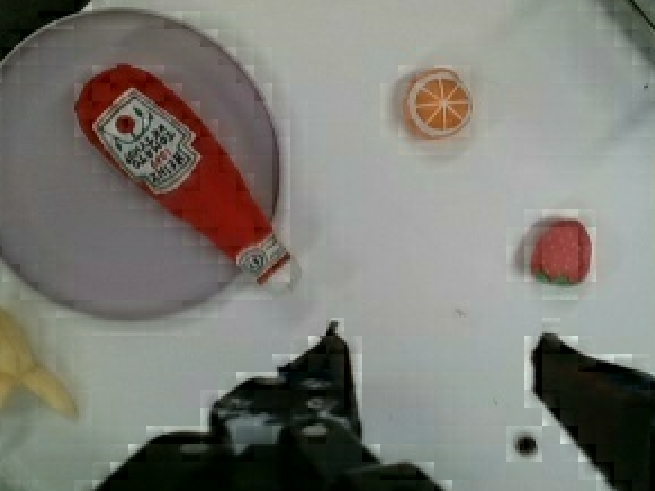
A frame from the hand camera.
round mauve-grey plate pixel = (34, 246)
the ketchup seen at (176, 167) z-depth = 500mm
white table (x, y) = (408, 235)
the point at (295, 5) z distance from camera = 552mm
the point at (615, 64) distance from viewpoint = 563mm
